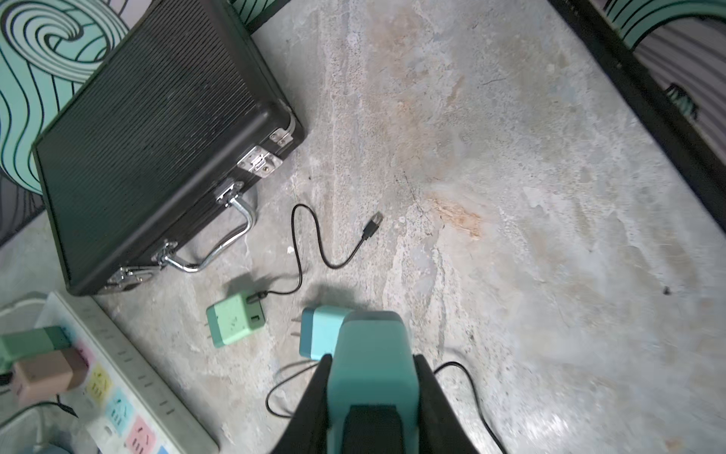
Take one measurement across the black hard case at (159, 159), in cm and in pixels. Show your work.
Real span ≈ 20.8 cm
Endpoints: (90, 78), (211, 221)
Span in pixels = √((211 - 90)² + (221 - 78)²) = 187 px
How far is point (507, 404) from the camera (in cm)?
20.7
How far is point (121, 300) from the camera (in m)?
0.328
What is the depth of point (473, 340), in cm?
21.9
